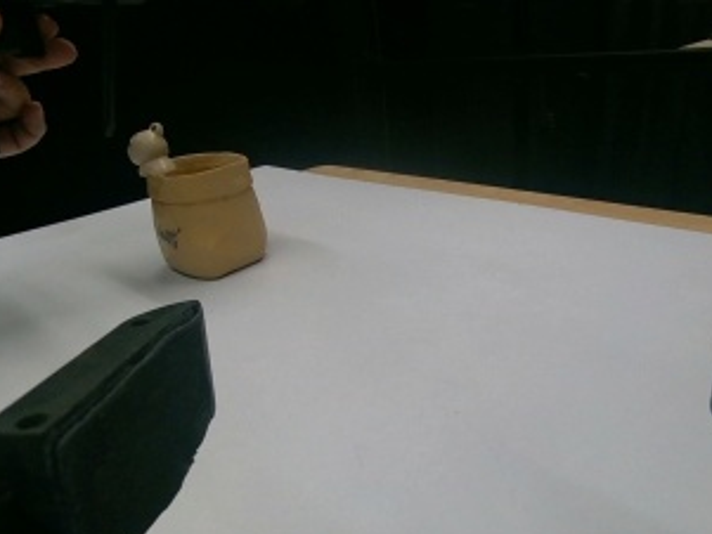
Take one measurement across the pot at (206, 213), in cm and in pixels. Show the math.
Actual size ~ 7.3 cm
Edge pixels: (152, 212), (251, 178)
Size in the image = sqrt((251 - 152)**2 + (212 - 178)**2) = 105 px
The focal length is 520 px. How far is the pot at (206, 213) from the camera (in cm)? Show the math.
Depth = focal length * actual size / size in the image = 520 * 7.3 / 105 = 36.2 cm
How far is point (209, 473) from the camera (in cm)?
20.3
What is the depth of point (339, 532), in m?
0.17
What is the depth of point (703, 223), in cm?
43.0
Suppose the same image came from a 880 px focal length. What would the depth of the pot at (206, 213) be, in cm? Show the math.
Depth = focal length * actual size / size in the image = 880 * 7.3 / 105 = 61.2 cm
